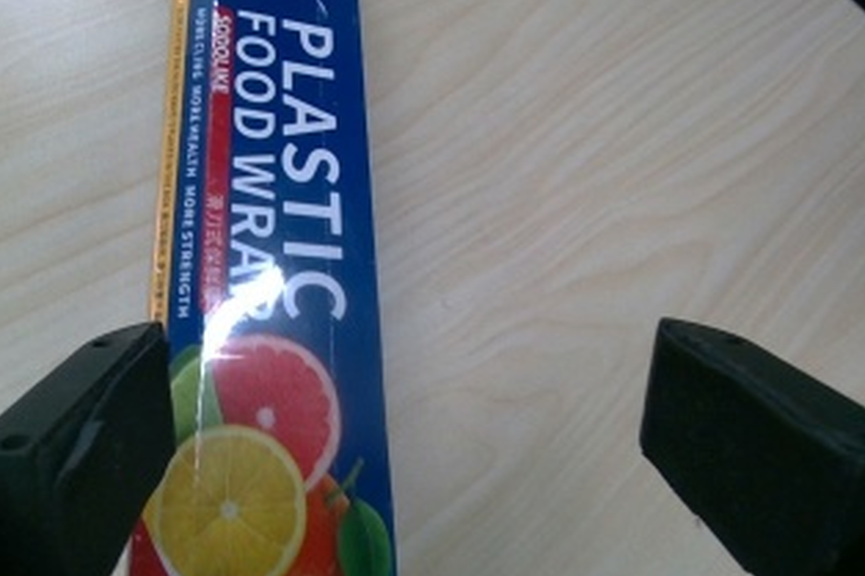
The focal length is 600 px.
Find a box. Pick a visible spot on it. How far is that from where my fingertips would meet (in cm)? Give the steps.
Where the fingertips would meet: at (401, 354), depth ≈ 11.4 cm
Box: at (263, 541), depth ≈ 11.0 cm
Ahead = object depth − fingertip depth = 11.0 − 11.4 = -0.4 cm
Right of the fingertips ≈ -2.6 cm
Down from the fingertips ≈ 3.5 cm
Total distance = √(ahead² + right² + down²) = √((-0.4)² + (-2.6)² + 3.5²) = 4.4 cm
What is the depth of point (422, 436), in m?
0.180
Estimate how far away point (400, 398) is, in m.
0.183
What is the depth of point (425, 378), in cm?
18.7
